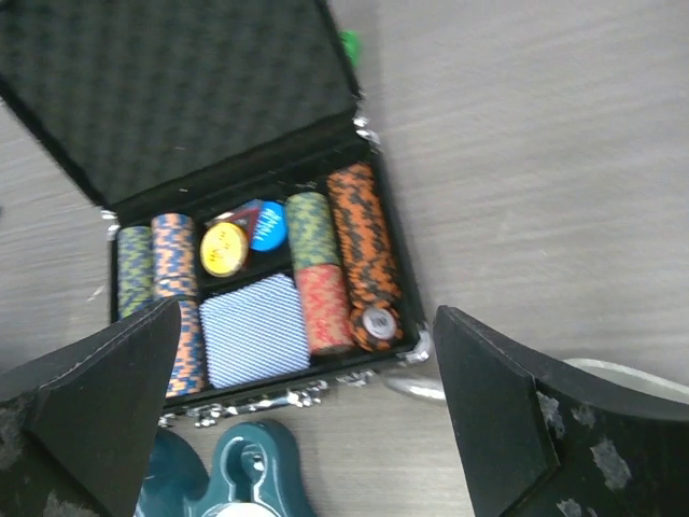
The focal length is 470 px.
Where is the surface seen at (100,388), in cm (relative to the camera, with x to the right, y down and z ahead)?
(-5.1, 2.7, 9.3)

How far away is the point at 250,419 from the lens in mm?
406

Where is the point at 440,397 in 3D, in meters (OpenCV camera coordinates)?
(0.071, 0.104, 0.354)

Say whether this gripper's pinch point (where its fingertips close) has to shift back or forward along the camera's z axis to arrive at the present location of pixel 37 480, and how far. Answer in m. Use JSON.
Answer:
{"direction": "back", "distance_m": 0.078}

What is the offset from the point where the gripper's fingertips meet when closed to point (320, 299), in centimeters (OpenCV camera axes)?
(-0.6, 1.6, 22.7)

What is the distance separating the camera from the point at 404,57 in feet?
1.56

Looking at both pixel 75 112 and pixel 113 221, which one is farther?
pixel 113 221

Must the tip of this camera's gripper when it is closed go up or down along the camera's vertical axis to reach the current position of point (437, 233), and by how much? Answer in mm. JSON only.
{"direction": "up", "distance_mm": 39}

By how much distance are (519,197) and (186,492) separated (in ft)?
1.20

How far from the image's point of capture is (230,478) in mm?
362

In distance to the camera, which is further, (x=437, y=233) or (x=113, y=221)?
(x=113, y=221)

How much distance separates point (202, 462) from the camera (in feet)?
1.33

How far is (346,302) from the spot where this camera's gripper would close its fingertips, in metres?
0.23

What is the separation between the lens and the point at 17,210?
0.60 meters

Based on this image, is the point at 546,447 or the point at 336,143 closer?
the point at 546,447

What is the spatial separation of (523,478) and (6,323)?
0.64 m

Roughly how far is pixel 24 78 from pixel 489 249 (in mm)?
430

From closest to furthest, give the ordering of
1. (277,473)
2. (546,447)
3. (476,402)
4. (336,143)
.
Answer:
1. (546,447)
2. (476,402)
3. (277,473)
4. (336,143)

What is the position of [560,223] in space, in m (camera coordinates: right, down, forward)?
(0.170, -0.028, 0.381)

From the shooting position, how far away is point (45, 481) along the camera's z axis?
7.3cm

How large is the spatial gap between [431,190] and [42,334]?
18.27 inches

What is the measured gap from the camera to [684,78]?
387 mm

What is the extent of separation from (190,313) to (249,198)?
0.407 ft

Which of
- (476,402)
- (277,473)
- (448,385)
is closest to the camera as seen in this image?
(476,402)

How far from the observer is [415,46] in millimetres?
475

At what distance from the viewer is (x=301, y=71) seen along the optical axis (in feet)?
1.31

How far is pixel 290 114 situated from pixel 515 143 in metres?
0.20
